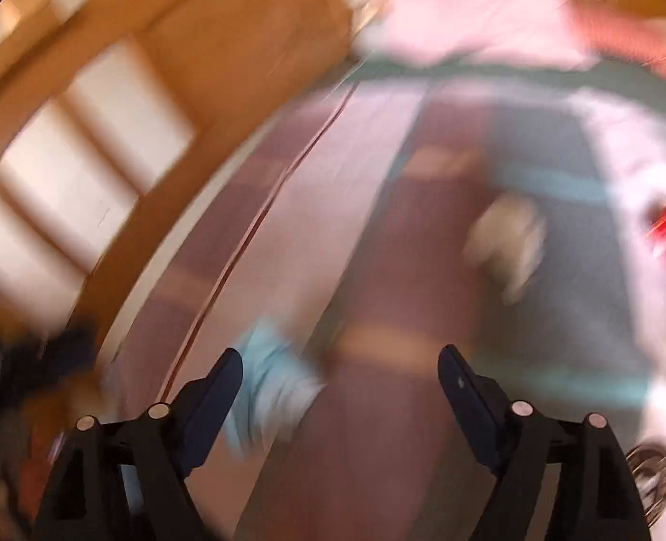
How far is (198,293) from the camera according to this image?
0.332 meters

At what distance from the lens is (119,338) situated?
1.128 ft

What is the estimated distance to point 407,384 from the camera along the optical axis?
18.9cm

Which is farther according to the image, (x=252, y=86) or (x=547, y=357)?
(x=252, y=86)

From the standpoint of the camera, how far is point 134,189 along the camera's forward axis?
33.6 cm

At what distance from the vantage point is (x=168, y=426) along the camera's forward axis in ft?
0.213

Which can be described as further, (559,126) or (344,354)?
(559,126)

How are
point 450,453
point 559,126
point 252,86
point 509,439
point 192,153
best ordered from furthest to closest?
point 252,86 → point 192,153 → point 559,126 → point 450,453 → point 509,439

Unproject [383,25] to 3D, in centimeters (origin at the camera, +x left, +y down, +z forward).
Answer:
(-12.4, -63.4, 54.9)

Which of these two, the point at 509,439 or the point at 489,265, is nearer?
the point at 509,439

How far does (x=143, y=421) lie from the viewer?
6.4cm

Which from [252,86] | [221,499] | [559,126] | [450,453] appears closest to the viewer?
[450,453]

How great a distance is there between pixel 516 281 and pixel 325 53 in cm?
69.0

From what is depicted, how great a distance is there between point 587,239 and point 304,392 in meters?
0.273

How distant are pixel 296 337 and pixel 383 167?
0.717ft

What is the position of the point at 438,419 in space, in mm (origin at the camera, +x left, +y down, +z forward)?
(-69, 99, 166)

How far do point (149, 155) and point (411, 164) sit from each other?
36.5 centimetres

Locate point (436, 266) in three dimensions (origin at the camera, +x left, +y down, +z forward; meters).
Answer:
(-0.085, -0.004, 0.231)

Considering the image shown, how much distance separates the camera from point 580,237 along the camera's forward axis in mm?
184

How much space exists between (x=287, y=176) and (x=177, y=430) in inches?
15.03

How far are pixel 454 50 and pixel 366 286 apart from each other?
57.1 cm

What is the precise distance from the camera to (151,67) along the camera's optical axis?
0.292 meters

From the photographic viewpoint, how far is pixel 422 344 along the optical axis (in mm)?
201
